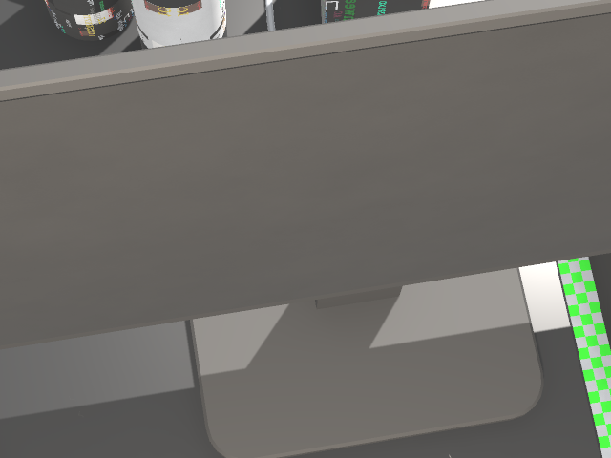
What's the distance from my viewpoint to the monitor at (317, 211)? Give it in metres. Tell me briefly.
The monitor at (317, 211) is at a depth of 0.632 metres.
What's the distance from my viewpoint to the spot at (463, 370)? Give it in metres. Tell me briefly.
The spot at (463, 370) is at a depth of 0.843 metres.
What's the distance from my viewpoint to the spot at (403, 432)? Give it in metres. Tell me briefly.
The spot at (403, 432) is at a depth of 0.830 metres.
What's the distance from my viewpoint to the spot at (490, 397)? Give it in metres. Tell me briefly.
The spot at (490, 397) is at a depth of 0.838 metres.
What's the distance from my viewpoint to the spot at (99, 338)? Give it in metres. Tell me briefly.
The spot at (99, 338) is at a depth of 0.855 metres.
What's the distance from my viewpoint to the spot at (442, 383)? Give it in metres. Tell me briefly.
The spot at (442, 383) is at a depth of 0.840 metres.
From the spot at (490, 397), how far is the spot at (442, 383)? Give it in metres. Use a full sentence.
The actual distance between the spot at (490, 397) and the spot at (442, 383) is close to 0.032 metres.
